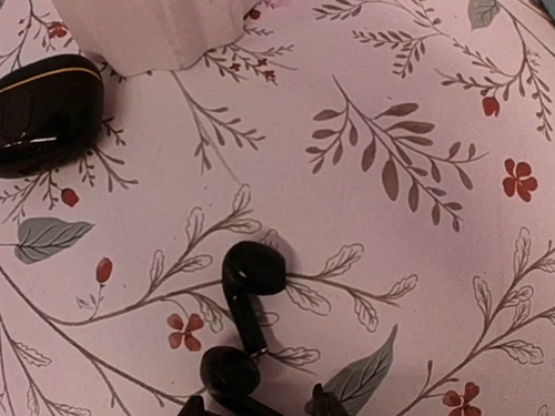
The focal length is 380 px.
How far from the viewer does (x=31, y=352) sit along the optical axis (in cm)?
10.0

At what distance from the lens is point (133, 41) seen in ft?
0.382

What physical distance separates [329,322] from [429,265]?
3.5 centimetres

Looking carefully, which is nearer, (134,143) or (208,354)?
(208,354)

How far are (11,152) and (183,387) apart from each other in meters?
0.094

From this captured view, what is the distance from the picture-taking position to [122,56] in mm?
123

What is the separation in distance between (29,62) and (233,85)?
104 mm

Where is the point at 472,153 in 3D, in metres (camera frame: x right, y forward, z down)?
(0.069, 0.122, -0.019)

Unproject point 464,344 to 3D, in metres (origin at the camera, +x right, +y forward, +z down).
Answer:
(0.057, 0.101, 0.041)

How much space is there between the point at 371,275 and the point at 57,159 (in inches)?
4.30

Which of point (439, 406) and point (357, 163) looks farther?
point (357, 163)

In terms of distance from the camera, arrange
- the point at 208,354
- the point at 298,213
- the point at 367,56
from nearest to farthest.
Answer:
1. the point at 208,354
2. the point at 298,213
3. the point at 367,56

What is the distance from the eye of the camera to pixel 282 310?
0.106 metres

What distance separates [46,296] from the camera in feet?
0.351

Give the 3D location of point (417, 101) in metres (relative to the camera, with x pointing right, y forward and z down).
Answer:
(0.052, 0.129, -0.039)

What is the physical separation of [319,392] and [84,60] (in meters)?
0.132

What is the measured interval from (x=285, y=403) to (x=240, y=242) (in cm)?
4.8

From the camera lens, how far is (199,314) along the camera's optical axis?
0.106 m

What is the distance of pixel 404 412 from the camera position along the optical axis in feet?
0.312

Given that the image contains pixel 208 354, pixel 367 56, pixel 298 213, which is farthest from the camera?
pixel 367 56

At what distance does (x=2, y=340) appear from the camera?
10.1cm

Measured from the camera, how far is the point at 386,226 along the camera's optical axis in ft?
0.373
